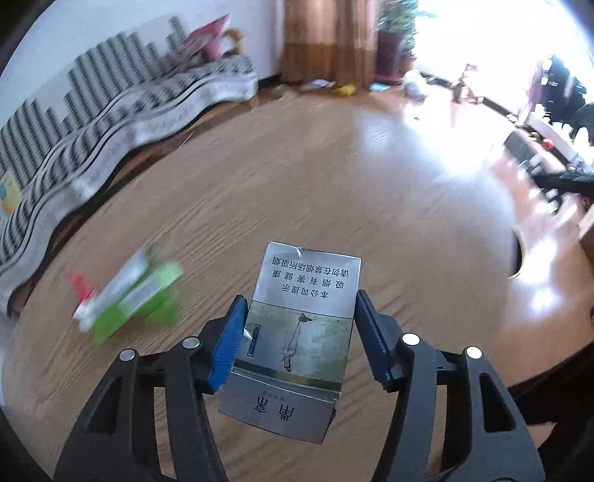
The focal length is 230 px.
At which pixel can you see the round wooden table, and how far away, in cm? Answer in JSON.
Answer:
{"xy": [259, 192], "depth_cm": 27.2}

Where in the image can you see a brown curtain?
(330, 41)

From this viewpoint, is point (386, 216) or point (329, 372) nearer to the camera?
point (329, 372)

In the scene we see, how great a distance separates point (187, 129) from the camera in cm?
79.3

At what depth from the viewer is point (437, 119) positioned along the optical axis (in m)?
1.325

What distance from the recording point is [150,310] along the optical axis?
18.2cm

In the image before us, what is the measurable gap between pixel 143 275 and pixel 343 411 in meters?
0.214

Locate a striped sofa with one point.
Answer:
(92, 111)

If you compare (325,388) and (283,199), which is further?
(283,199)

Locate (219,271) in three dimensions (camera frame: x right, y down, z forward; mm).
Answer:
(-77, 31, 212)

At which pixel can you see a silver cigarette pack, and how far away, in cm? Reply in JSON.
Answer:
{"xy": [297, 326], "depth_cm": 10.3}

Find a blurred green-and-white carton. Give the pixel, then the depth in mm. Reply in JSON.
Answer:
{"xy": [130, 296], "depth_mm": 171}

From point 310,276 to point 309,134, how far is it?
0.303m

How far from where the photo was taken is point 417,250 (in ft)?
0.692

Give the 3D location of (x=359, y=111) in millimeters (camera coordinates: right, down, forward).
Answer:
(125, -264, 402)

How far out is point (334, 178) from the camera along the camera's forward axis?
27.8cm

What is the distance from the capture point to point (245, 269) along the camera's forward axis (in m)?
0.212

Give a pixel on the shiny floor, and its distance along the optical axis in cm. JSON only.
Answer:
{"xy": [427, 122], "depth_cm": 128.0}

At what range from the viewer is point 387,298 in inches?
7.31

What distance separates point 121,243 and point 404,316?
346 millimetres

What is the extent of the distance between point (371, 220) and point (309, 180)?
0.312ft

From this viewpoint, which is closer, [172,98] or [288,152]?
[288,152]

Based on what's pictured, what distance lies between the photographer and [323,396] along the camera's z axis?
8.3 cm
